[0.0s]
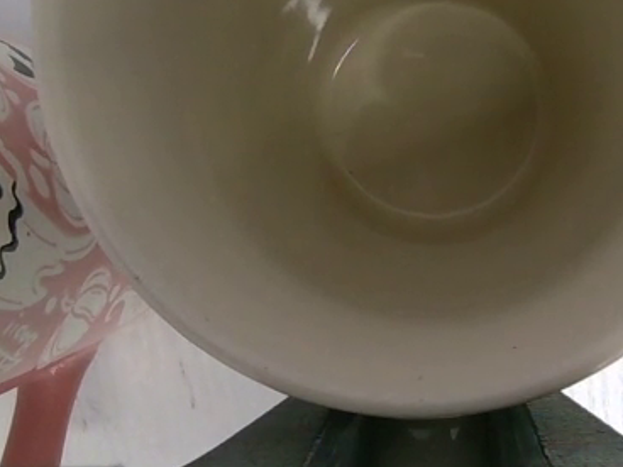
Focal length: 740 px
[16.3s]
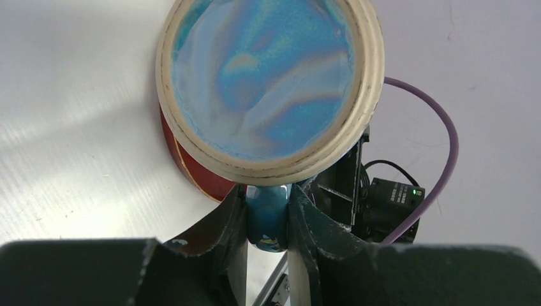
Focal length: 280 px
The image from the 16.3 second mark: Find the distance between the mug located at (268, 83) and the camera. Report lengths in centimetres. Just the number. 10.6
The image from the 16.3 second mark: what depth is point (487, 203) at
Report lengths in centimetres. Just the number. 54.1
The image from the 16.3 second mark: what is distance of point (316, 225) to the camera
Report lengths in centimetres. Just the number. 8.8
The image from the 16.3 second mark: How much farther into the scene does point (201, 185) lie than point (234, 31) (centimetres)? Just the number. 27.1
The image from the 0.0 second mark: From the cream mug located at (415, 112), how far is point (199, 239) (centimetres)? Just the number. 10.5
